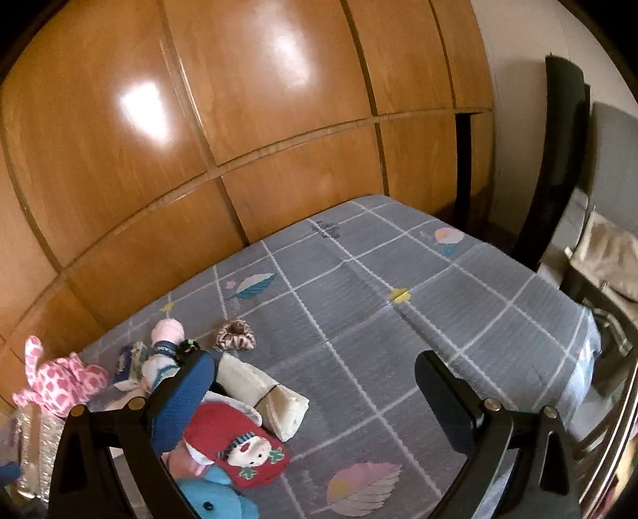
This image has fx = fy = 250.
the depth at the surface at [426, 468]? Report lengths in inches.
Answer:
I'd estimate 5.6 inches.
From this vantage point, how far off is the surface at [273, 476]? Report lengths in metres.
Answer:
Approximately 0.155 metres.
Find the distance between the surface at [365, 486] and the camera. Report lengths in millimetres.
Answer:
The depth is 144 millimetres.
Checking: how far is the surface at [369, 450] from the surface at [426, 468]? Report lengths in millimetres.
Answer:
I get 54 millimetres.
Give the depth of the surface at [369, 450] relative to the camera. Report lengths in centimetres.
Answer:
Somewhere near 16.9 centimetres.
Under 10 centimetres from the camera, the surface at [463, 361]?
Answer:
No.
